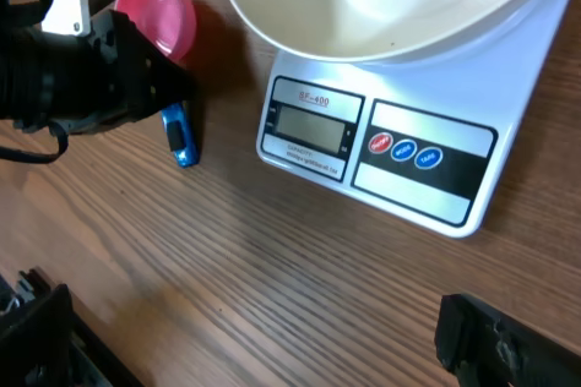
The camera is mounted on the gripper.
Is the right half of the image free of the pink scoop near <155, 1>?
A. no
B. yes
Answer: B.
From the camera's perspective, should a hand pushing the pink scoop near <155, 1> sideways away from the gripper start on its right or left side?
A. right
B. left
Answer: A.
